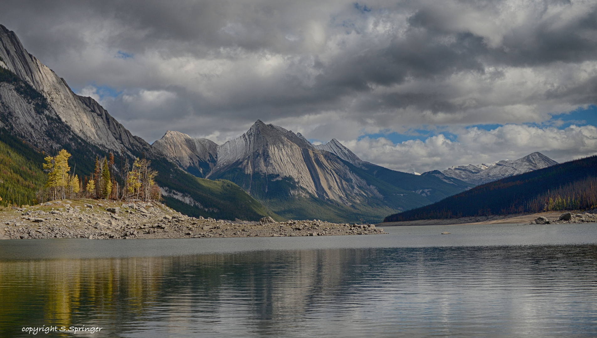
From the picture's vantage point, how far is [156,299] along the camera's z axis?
33.9m

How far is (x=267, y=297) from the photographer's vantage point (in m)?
34.3

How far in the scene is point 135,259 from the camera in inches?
2726

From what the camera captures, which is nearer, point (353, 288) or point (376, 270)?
point (353, 288)

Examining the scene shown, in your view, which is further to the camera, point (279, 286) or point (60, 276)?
point (60, 276)

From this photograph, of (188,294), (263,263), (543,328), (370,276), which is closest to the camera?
(543,328)

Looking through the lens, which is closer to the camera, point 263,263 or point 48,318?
point 48,318

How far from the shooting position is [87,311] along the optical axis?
1141 inches

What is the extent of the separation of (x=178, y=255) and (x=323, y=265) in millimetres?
31022

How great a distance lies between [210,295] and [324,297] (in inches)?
363

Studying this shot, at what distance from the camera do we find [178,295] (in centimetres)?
3550

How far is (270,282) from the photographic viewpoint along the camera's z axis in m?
43.0

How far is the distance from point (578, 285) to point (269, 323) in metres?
27.2

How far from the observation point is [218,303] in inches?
1259

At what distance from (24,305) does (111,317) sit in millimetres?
8310

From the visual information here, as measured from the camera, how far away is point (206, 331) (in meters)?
23.7

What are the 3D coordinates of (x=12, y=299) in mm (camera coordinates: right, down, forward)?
(-21754, 9895, 33562)

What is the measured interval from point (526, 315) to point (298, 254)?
53951mm

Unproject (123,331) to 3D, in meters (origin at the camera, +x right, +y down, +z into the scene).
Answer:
(-9.44, 8.78, 23.86)

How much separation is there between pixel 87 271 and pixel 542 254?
6465cm

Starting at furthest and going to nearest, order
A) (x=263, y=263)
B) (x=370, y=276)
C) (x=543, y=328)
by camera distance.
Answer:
(x=263, y=263)
(x=370, y=276)
(x=543, y=328)

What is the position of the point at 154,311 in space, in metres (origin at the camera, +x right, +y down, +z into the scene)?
(-9.45, 9.39, 29.06)

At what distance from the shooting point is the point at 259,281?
43906 mm
